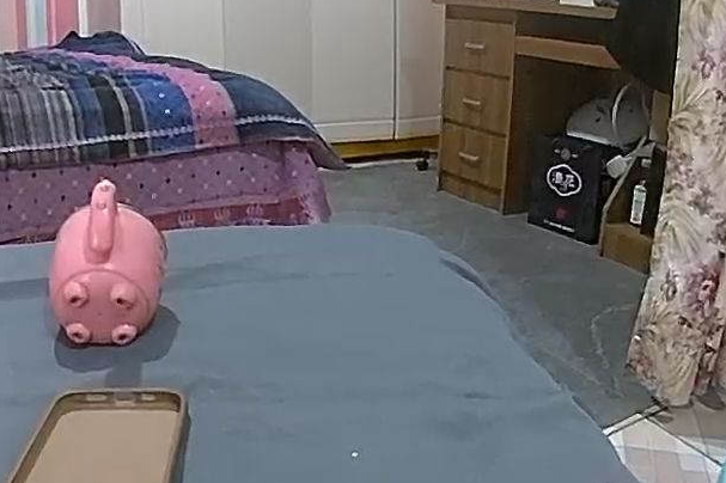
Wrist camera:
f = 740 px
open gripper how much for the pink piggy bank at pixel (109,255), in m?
0.072 m
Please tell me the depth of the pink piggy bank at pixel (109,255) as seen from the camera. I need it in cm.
44.2 cm
